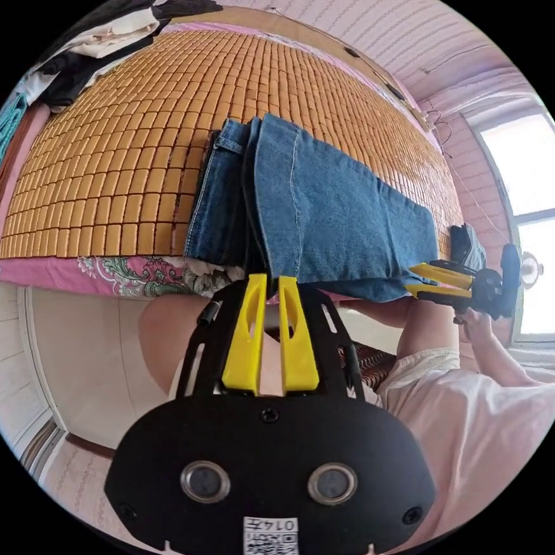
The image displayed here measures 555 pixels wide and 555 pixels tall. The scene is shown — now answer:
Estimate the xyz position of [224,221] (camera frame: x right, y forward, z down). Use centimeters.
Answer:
(-6.2, 19.8, -6.5)

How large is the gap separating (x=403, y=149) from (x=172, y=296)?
861mm

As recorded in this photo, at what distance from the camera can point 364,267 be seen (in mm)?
261

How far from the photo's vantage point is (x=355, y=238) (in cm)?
25.1

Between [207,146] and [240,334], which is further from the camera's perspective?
[207,146]

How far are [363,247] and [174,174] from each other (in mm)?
304

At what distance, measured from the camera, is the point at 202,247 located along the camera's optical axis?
0.632ft

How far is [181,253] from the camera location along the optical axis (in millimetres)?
211

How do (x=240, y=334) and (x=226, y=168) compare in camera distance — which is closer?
(x=240, y=334)

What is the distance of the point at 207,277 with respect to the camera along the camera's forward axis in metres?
0.240

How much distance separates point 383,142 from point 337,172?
414mm

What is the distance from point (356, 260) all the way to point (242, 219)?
17.2 cm

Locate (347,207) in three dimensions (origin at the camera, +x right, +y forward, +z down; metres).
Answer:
(0.108, 0.250, -0.106)

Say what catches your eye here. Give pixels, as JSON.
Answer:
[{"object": "bamboo-mat bed", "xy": [128, 153]}]

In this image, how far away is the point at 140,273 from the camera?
7.95 inches

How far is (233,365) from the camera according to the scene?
2.59 inches

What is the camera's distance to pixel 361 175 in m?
0.278

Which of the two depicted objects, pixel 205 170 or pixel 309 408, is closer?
pixel 309 408
